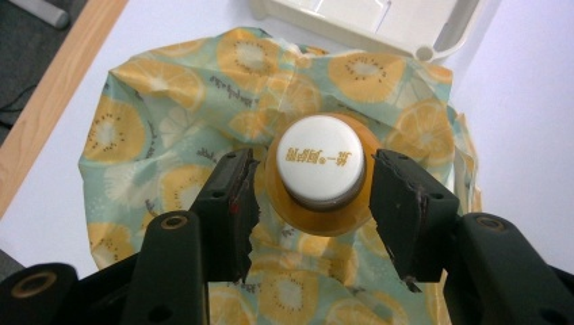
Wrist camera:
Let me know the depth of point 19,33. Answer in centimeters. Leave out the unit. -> 119.2
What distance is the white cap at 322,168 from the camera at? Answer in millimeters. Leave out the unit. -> 98
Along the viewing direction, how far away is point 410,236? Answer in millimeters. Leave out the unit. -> 77
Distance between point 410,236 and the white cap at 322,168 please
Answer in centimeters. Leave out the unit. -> 3.4
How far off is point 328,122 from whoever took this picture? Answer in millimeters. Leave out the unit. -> 100
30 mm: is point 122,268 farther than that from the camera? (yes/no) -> Yes.
